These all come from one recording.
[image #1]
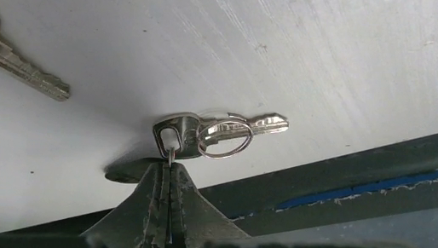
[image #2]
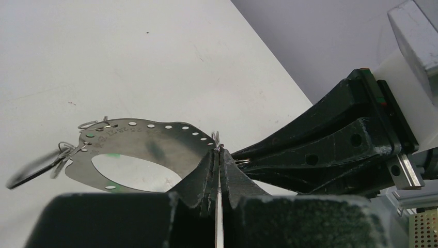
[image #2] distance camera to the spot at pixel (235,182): 9 centimeters.
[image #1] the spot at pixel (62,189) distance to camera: 20 centimeters.
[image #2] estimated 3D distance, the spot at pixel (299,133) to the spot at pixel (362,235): 13 centimeters.
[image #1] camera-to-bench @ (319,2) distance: 10 centimeters.
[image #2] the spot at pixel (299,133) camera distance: 15 centimeters.
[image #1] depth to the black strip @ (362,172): 21 centimeters.
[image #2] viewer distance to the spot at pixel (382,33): 59 centimeters.
